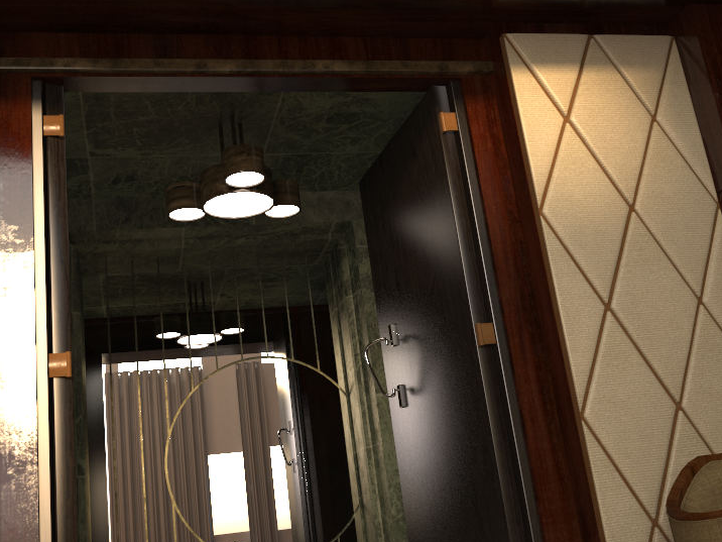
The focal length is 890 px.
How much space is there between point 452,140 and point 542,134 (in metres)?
0.28

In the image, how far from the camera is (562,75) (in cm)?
273

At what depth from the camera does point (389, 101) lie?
11.2ft

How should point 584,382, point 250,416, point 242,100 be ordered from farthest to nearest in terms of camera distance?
point 250,416, point 242,100, point 584,382

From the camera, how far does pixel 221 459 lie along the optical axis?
402 cm

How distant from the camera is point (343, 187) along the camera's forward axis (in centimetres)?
418

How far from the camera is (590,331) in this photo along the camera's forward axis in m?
2.49

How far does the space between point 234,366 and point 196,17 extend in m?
2.00

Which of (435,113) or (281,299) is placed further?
(281,299)

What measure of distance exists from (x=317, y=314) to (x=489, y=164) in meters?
1.80

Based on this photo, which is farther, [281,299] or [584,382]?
[281,299]

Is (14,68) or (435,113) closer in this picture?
(14,68)

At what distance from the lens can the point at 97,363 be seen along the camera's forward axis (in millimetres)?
4018

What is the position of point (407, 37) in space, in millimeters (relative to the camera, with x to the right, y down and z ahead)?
(147, -733, 2806)

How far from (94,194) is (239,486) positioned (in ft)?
4.74

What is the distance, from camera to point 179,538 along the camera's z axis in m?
3.87

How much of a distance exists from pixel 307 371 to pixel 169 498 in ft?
2.76

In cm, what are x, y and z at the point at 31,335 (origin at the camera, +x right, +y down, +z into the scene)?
(-83, 16, 226)

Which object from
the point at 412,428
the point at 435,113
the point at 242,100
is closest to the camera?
the point at 435,113

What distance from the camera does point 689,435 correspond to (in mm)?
2457

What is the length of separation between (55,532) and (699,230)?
6.45 ft

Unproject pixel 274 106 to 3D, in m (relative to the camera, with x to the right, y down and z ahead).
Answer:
(-0.32, -0.62, 3.33)

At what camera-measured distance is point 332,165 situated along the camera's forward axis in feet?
12.8
